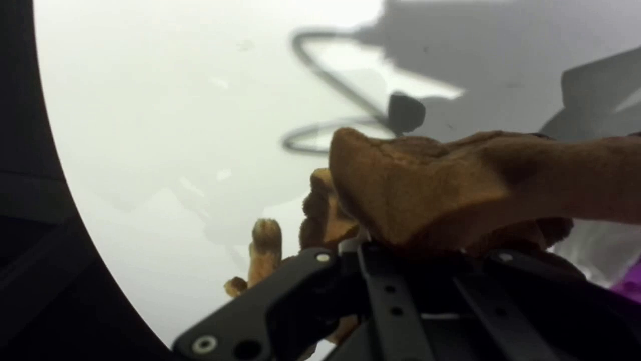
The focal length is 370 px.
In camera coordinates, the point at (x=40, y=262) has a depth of 113.7 cm.
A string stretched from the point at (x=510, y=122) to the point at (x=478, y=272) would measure 20.8 cm.
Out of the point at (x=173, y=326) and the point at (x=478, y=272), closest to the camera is the point at (x=478, y=272).
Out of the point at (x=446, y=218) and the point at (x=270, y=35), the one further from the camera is the point at (x=270, y=35).
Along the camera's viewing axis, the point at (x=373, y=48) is 27.0 cm out.
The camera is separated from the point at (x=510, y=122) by 27.8 cm.
